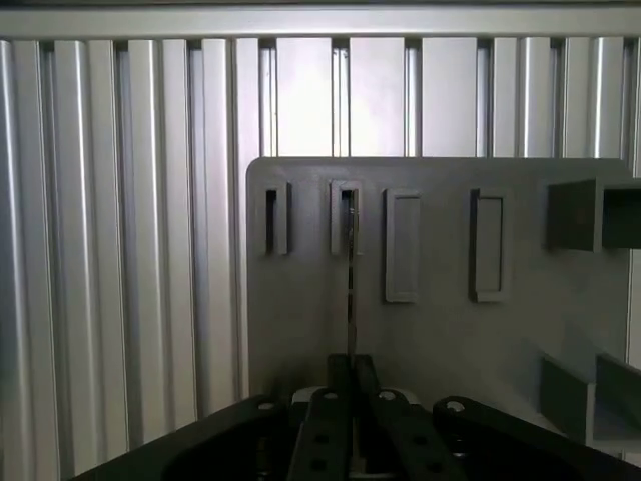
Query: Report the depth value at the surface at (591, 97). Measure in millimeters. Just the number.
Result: 216
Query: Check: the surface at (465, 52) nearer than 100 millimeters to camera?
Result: no
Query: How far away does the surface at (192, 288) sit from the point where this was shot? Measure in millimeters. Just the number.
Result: 219
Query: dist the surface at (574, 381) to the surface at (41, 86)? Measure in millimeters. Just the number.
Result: 315
